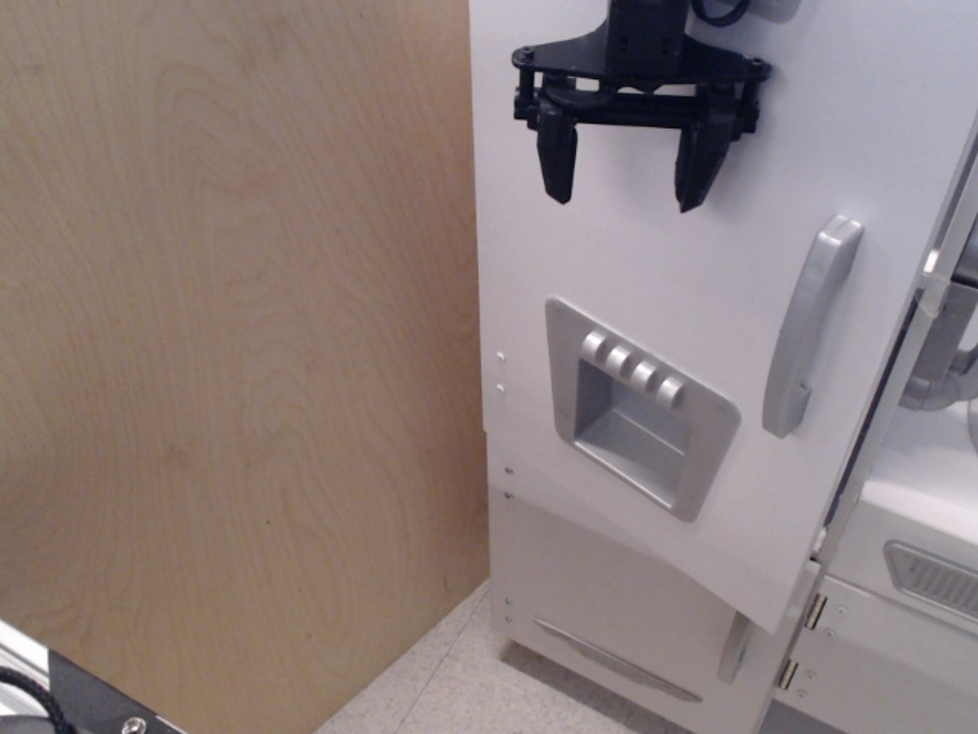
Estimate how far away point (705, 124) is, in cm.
37.9
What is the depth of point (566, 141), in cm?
39.2
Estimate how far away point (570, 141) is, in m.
0.392
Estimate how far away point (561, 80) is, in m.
0.388
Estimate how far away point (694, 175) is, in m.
0.398
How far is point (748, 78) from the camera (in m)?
0.370
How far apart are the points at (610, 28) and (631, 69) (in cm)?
1.9
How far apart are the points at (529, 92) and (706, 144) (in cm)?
7.7
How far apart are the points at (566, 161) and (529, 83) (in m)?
0.036
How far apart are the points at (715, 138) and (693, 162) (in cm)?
1.5
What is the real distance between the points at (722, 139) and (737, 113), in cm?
1.3
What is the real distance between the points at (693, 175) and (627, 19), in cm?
7.7
